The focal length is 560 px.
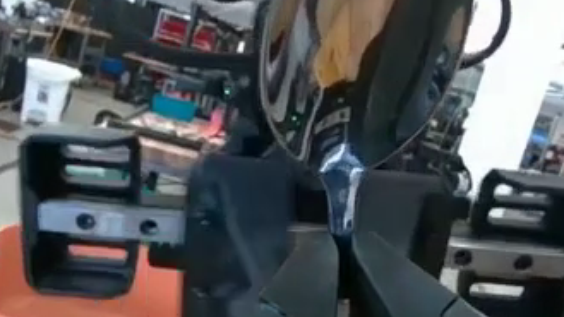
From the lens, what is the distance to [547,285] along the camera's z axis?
190 mm

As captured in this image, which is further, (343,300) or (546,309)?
(546,309)

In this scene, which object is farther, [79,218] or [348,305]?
[79,218]

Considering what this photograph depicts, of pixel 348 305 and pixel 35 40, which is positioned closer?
pixel 348 305

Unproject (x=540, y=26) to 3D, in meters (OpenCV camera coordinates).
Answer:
(2.371, -1.208, 5.035)

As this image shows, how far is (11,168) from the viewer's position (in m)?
3.92

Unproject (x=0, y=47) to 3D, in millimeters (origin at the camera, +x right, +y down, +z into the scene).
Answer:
(-2677, -1059, 5297)

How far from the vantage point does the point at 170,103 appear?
7.780 ft

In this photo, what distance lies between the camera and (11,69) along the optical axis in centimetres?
533.1

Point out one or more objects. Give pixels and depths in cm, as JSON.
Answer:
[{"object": "spoon", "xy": [364, 11], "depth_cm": 11.3}]

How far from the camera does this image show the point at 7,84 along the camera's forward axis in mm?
5347

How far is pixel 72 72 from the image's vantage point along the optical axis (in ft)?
17.11

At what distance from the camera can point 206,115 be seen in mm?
2351

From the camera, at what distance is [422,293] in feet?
0.25

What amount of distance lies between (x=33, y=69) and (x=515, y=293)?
18.106 ft

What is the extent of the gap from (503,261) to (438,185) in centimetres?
4.1

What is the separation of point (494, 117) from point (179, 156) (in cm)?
425.1

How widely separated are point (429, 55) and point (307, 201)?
0.07m
